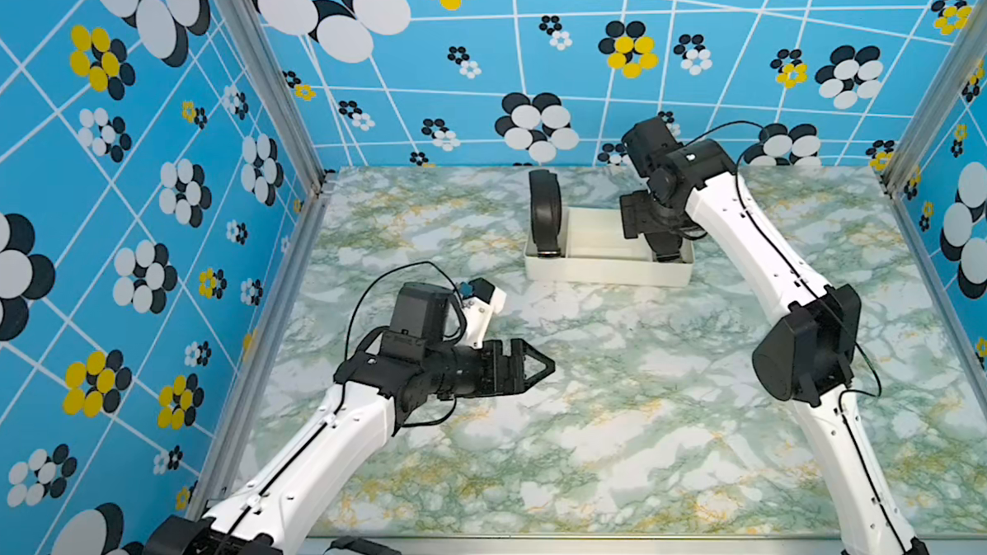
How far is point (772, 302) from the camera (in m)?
0.644
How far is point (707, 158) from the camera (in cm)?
72.1
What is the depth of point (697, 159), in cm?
71.9
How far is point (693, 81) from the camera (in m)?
1.100
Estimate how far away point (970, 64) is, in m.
1.020
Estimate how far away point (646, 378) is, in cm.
95.7
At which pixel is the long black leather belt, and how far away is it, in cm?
(547, 196), 97.0 cm
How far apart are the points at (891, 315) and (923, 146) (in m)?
0.362
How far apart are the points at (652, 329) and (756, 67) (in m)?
0.500
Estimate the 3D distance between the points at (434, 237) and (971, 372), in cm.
95.9
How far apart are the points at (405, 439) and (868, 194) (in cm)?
98.0
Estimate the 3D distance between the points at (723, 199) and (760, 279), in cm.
10.0
